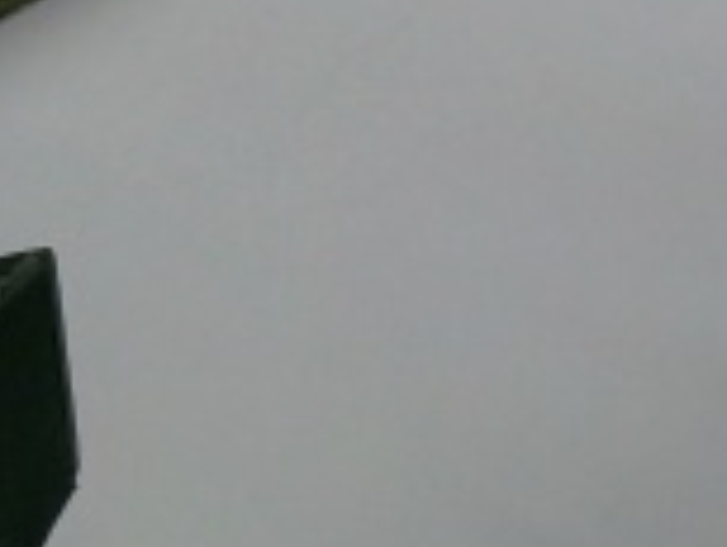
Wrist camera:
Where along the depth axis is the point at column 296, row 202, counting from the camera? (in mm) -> Roughly 339 millimetres.
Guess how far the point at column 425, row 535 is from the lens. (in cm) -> That's 23.6 centimetres.
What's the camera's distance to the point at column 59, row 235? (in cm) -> The point at column 59, row 235 sits about 35.2 centimetres away.
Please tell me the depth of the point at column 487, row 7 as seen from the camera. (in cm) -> Looks like 41.1 centimetres.
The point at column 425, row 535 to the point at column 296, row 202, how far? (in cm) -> 13.7 centimetres or so.
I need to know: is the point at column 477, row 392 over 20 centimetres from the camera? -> yes
